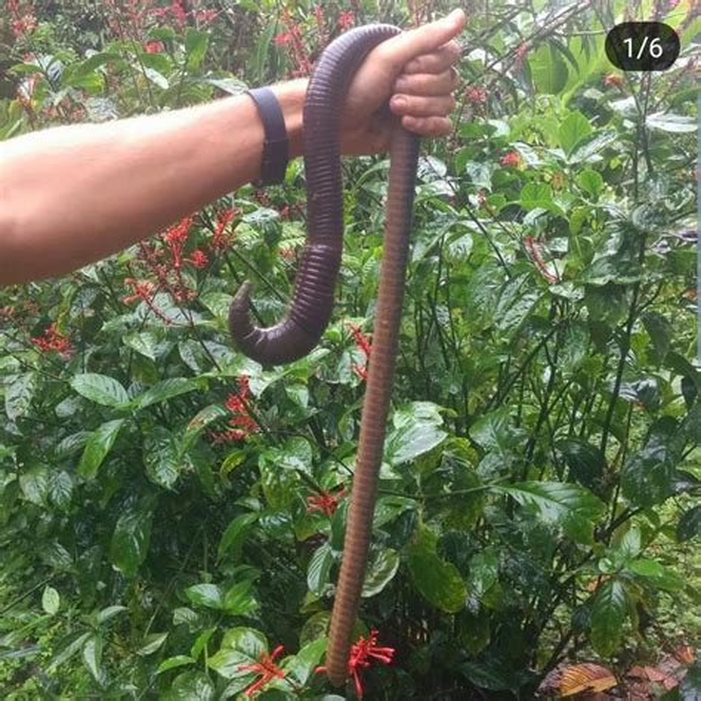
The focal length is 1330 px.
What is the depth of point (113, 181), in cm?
95.2
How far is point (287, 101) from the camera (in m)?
0.992
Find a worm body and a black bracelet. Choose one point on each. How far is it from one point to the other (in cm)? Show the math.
Worm body: pixel (318, 300), depth: about 94.1 cm
Black bracelet: pixel (271, 138), depth: about 98.3 cm
Offset across the image: about 12.8 cm
Depth offset = 98.3 - 94.1 = 4.2 cm
Straight-line distance = sqrt(offset across the image^2 + depth offset^2) = sqrt(12.8^2 + 4.2^2) = 13.5 cm
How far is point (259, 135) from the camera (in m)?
0.984
